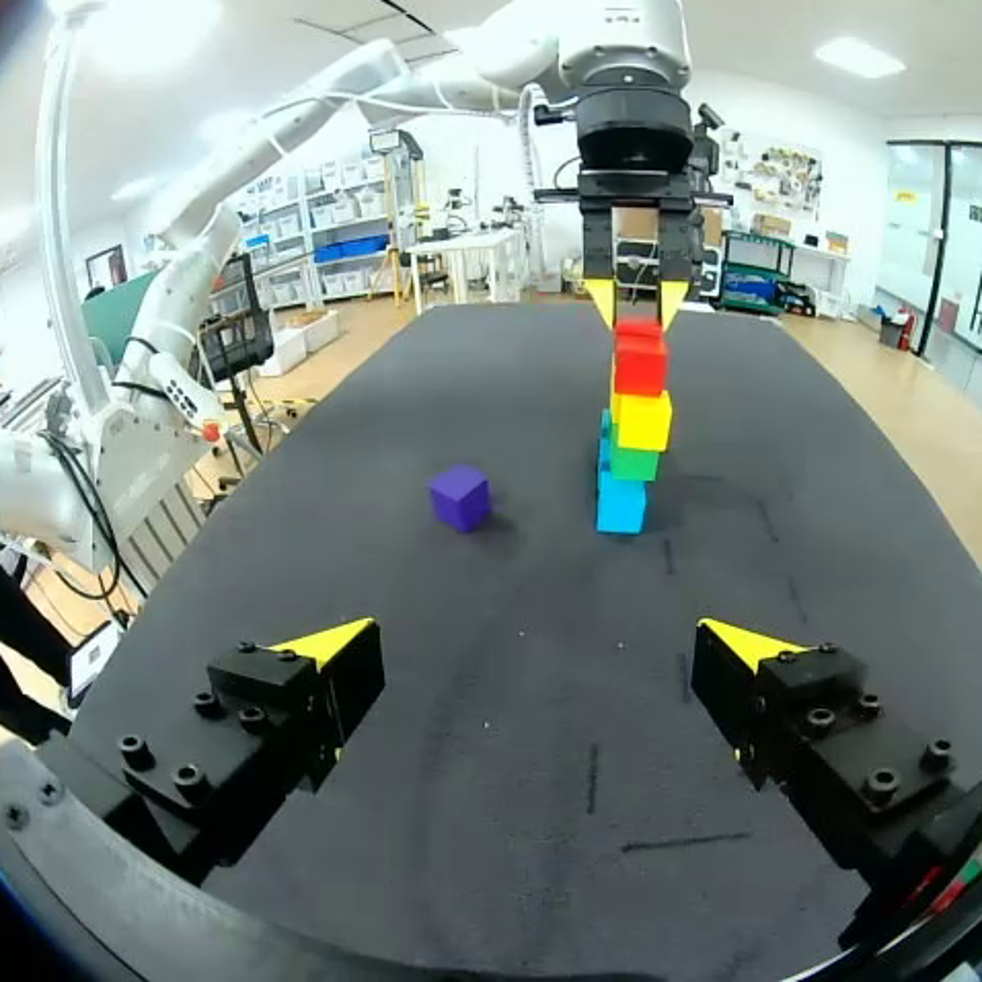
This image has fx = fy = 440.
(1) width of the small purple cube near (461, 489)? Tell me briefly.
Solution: roughly 0.037 m
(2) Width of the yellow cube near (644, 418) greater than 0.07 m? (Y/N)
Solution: N
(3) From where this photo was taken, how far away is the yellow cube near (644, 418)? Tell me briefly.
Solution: Maybe 0.257 m.
